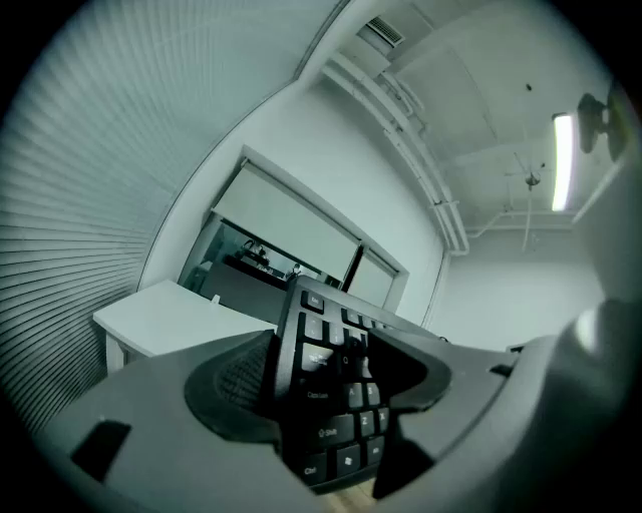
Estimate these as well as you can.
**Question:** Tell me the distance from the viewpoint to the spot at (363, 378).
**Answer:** 91 millimeters

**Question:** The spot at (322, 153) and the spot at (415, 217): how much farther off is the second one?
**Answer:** 297 millimeters

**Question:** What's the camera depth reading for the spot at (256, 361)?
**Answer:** 71 millimeters

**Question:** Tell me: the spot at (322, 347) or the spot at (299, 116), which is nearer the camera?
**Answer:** The spot at (322, 347)

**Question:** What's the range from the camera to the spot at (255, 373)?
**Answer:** 69 millimeters

